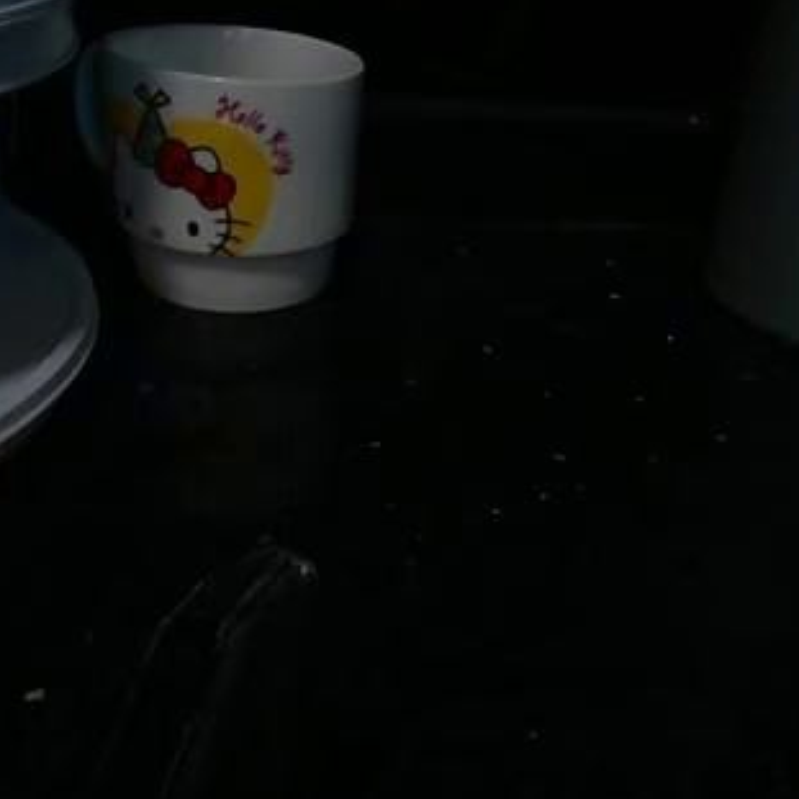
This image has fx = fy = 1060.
Width across the small white cup @ (x=222, y=129), please. [cm] Roughly is fine. Leave out the unit. -> 8
What's the z-distance of the small white cup @ (x=222, y=129) from the camera? [cm] Roughly is fine. Leave out the unit. -> 32
